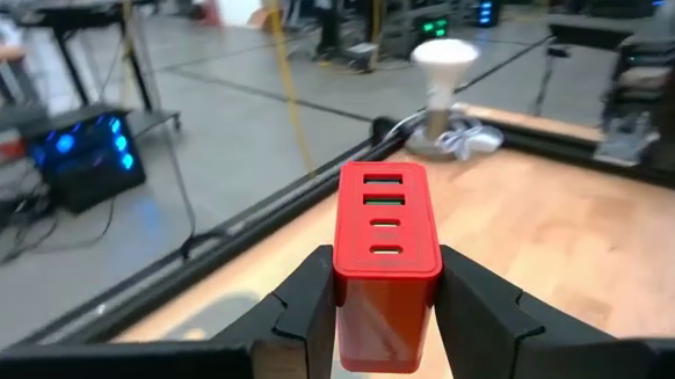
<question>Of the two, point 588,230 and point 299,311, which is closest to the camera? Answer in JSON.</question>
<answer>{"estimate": "point 299,311"}</answer>
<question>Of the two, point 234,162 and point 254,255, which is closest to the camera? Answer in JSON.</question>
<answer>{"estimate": "point 254,255"}</answer>
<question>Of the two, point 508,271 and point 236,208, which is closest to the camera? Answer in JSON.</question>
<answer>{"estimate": "point 508,271"}</answer>
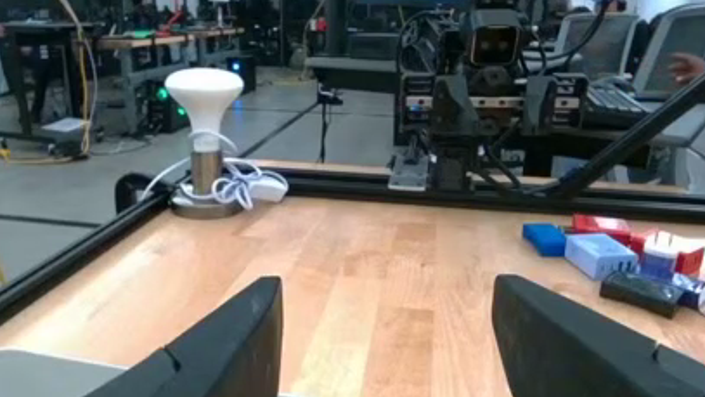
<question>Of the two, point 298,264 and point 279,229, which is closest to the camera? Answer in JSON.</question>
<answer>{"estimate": "point 298,264"}</answer>
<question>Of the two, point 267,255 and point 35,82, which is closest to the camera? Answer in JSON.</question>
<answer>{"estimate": "point 267,255"}</answer>
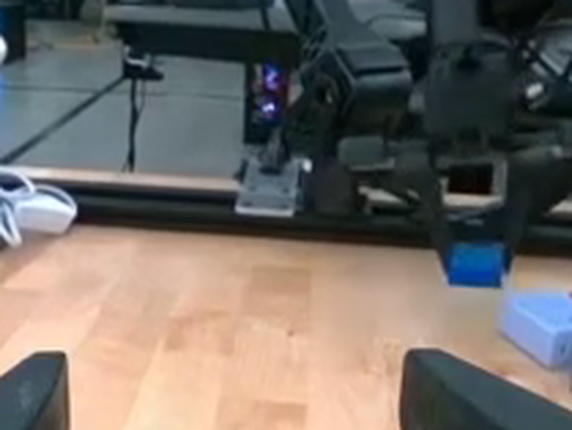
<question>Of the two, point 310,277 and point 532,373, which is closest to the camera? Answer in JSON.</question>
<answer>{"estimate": "point 532,373"}</answer>
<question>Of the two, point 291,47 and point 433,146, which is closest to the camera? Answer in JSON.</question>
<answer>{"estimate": "point 433,146"}</answer>
